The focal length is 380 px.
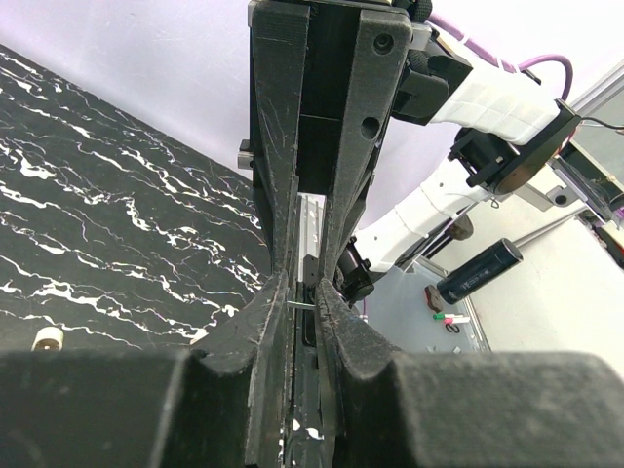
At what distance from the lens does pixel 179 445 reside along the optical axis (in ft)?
0.13

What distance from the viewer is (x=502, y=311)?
61.72 inches

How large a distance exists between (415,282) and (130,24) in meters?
0.81

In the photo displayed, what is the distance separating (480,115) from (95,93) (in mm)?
665

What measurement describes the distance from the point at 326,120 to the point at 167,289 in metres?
0.41

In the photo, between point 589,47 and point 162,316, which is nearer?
point 162,316

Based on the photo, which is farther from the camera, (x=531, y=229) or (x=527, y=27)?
(x=531, y=229)

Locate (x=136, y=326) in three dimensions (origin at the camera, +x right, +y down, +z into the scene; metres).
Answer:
(-0.204, 0.108, 0.460)

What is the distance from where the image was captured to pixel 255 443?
0.07 meters

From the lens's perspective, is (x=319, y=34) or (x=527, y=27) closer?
(x=319, y=34)

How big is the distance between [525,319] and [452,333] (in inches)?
30.84

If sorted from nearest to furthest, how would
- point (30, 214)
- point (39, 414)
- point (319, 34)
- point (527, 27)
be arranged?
point (39, 414), point (319, 34), point (30, 214), point (527, 27)

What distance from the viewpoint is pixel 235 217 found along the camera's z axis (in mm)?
699

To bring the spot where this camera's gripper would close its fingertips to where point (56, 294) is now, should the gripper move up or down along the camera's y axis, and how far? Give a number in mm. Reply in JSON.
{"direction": "down", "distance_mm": 47}

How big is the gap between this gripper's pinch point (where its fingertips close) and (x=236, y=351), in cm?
7.4

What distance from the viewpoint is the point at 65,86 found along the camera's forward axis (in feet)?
2.14

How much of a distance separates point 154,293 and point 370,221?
1.879 feet

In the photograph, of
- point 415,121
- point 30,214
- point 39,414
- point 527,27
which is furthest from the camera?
point 527,27

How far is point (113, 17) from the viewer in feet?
2.09

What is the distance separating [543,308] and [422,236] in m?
1.18

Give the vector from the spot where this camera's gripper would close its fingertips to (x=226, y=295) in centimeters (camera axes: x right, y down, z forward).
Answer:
(-11.5, 7.0, 42.4)

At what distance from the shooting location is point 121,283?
485 mm

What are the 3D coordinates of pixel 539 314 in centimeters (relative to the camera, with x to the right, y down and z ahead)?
(89.2, 29.6, 143.8)

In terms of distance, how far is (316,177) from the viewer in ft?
0.67

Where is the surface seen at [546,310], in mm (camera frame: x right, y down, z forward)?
(904, 277, 1416)

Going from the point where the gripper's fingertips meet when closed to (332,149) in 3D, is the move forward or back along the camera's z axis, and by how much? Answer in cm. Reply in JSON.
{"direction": "forward", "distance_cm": 4.1}

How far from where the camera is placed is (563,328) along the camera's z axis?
134.1 cm
